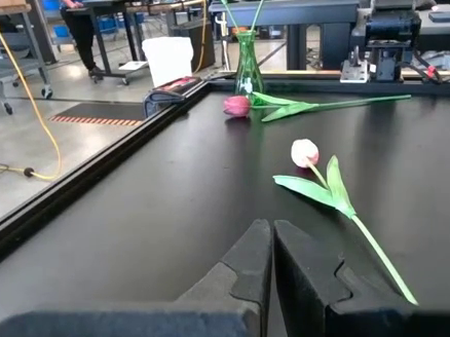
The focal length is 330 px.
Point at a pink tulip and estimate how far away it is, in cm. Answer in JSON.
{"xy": [304, 148], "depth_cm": 40.5}
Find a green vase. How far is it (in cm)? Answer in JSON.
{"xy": [250, 84], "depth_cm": 61.2}
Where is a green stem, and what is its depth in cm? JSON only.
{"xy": [396, 275], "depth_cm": 24.8}
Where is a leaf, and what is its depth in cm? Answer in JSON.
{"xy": [295, 183], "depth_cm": 36.5}
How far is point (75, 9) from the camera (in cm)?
371.7
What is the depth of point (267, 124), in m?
0.539
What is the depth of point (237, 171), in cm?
42.0
